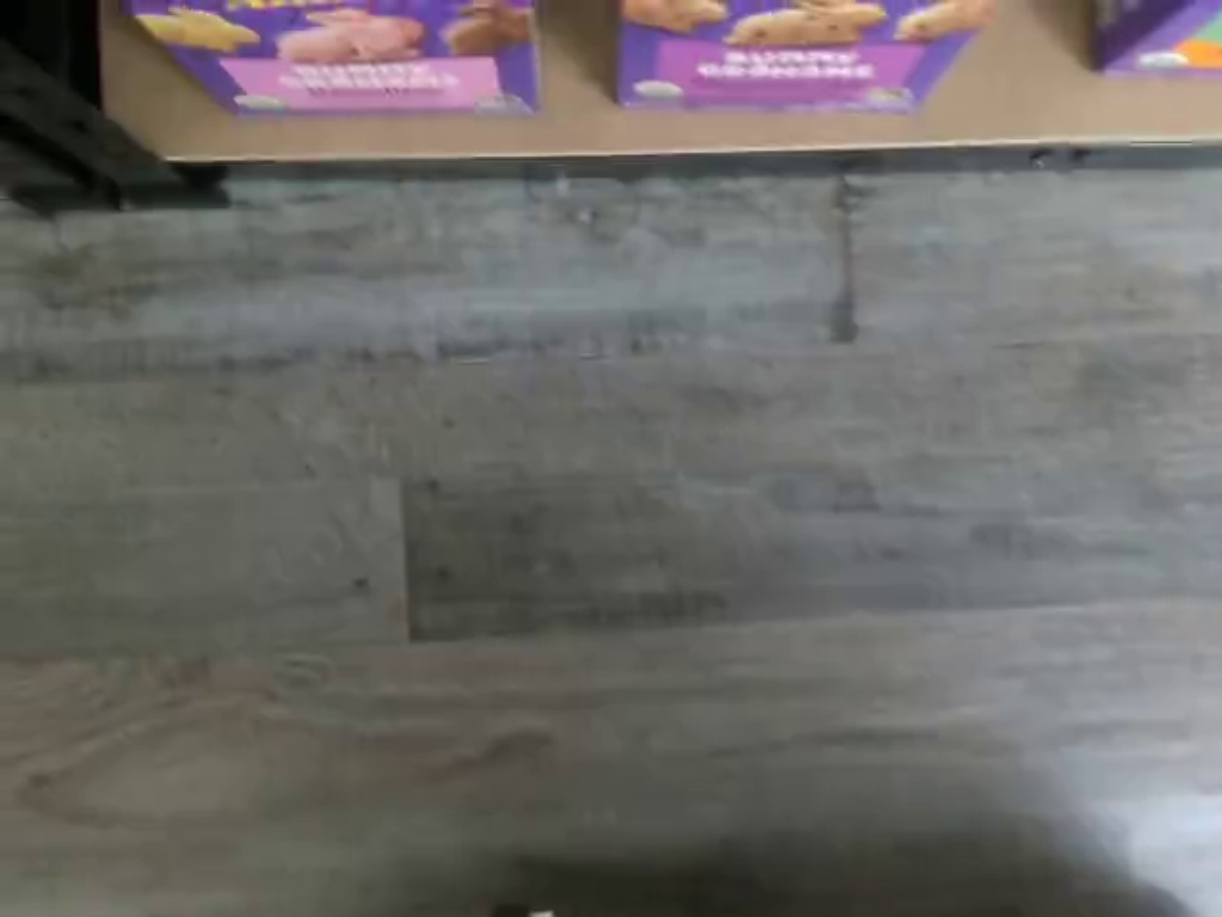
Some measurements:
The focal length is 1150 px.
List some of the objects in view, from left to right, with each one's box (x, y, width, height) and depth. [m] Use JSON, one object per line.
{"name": "purple snack box", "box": [126, 0, 412, 115], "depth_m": 0.438}
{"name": "purple snack box", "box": [619, 0, 374, 113], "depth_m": 0.463}

